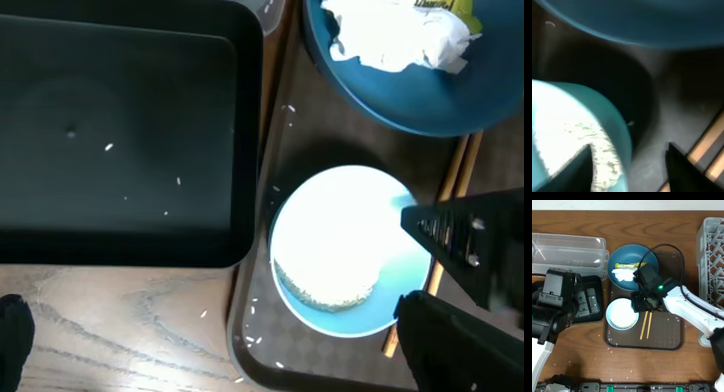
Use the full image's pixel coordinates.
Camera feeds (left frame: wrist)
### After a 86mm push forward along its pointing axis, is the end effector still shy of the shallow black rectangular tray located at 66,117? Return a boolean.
True

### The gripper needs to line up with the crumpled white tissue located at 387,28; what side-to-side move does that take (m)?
0.134m to the right.

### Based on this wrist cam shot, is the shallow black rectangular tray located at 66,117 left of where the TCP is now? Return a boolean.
True

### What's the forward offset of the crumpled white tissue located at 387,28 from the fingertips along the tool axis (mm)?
242mm.

